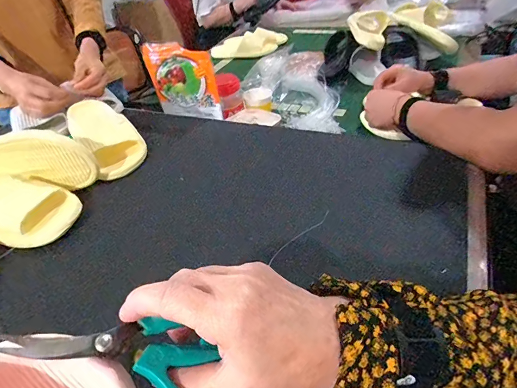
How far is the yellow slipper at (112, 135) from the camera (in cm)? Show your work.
Opposite edges: (83, 100), (129, 174)
Real size parallel to the image plane ~ 15.9 cm
Size in the image = sqrt((129 - 83)**2 + (174 - 100)**2) = 87 px
Focal length ~ 350 px
Depth = focal length * real size / size in the image = 350 * 15.9 / 87 = 64.0 cm
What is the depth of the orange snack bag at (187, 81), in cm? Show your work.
Opposite edges: (142, 46), (223, 119)
Real size parallel to the image plane ~ 23.0 cm
Size in the image = sqrt((223 - 142)**2 + (119 - 46)**2) = 109 px
Depth = focal length * real size / size in the image = 350 * 23.0 / 109 = 73.9 cm
